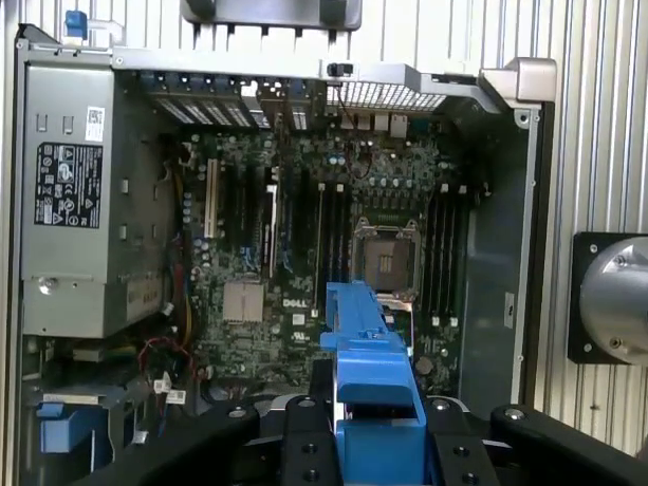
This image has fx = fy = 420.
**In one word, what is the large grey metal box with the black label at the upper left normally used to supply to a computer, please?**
Power

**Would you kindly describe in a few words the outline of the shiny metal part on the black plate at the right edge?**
Rounded, like a circle

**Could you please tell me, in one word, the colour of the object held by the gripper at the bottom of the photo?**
Blue

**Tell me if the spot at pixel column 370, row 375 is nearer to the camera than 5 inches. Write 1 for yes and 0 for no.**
1

